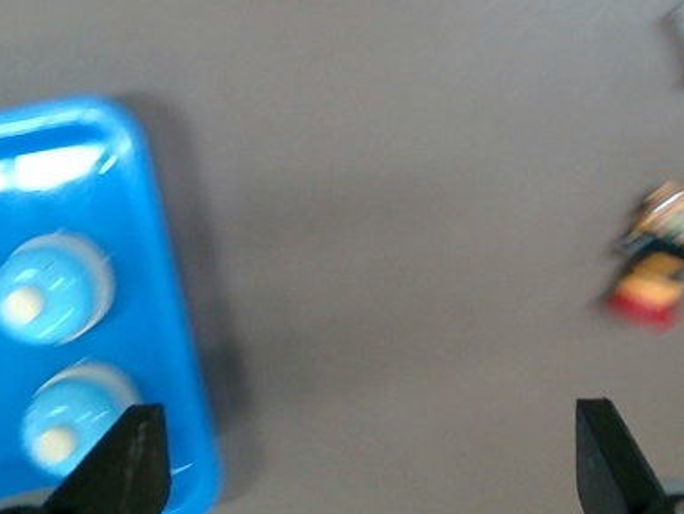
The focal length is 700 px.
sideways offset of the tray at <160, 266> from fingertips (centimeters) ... 13.4 to the left
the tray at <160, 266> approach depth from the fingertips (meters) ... 0.232
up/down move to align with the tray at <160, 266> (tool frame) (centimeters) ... 2.8 down
